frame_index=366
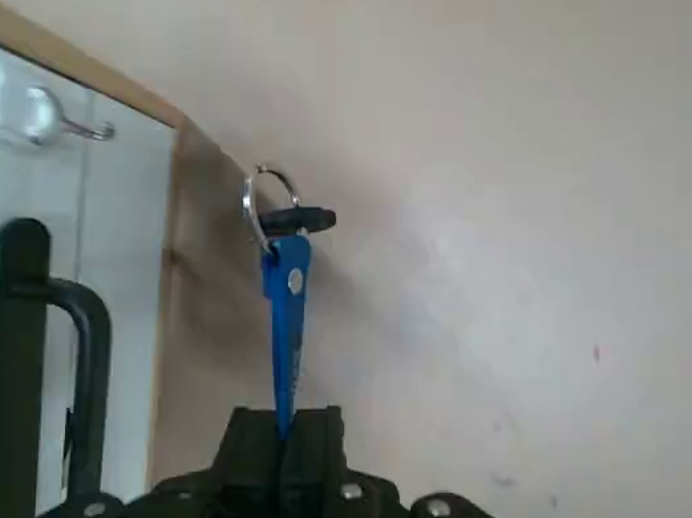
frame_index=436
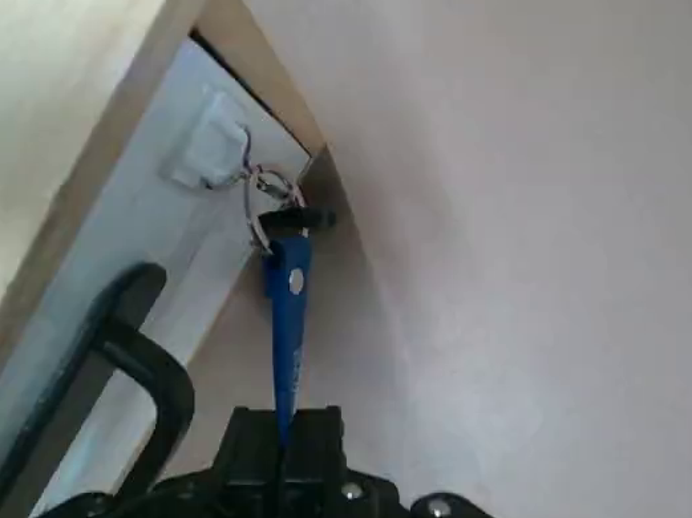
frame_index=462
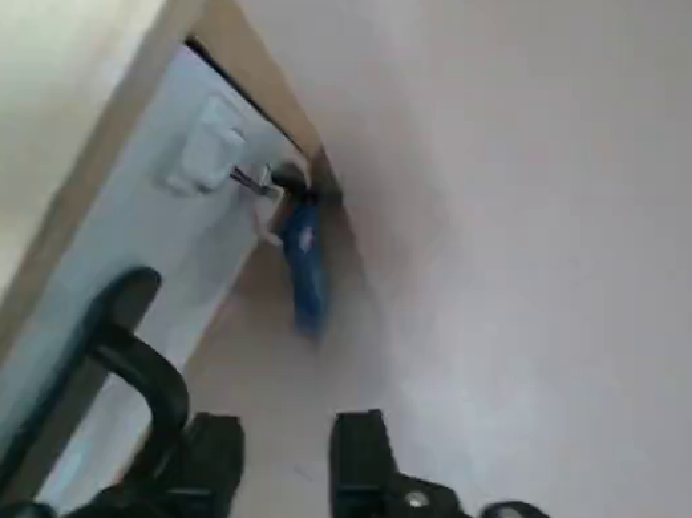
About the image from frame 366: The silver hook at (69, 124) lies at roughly 0.190 metres from the camera.
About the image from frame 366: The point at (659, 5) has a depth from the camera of 0.313 metres.
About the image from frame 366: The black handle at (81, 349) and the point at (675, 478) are 0.360 metres apart.
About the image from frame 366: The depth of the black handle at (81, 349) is 0.173 metres.
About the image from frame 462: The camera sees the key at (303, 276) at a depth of 0.280 metres.
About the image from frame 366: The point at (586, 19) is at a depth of 0.315 metres.
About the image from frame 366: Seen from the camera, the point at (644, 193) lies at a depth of 0.322 metres.
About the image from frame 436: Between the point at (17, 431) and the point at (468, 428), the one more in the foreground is the point at (17, 431).
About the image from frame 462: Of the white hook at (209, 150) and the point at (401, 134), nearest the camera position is the white hook at (209, 150).
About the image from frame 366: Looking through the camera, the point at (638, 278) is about 0.326 metres away.
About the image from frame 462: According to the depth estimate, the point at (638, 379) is 0.289 metres from the camera.
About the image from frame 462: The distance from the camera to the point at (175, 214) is 0.144 metres.
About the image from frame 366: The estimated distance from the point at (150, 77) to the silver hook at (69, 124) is 0.152 metres.
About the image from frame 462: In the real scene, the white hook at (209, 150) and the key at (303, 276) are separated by 0.155 metres, point to point.
